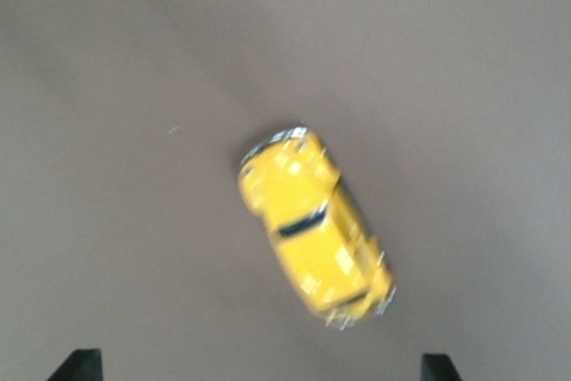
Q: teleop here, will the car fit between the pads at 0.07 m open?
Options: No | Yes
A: Yes
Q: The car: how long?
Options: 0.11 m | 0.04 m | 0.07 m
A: 0.11 m
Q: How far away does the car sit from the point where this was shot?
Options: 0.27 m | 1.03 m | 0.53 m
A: 0.27 m
